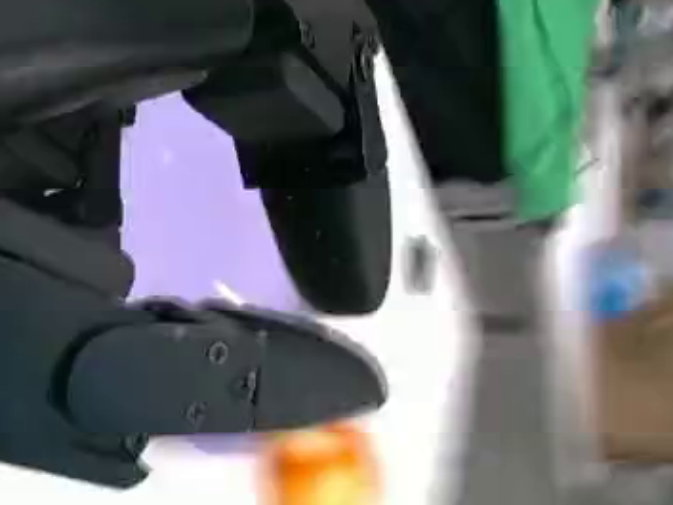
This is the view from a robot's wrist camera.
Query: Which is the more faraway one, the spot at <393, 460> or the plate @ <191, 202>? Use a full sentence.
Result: Looking at the spot at <393, 460> and the plate @ <191, 202>, the one further back is the spot at <393, 460>.
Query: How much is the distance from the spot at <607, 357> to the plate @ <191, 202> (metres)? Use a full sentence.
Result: The spot at <607, 357> and the plate @ <191, 202> sit about 1.091 metres from each other.
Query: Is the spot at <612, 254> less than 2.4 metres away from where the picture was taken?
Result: yes
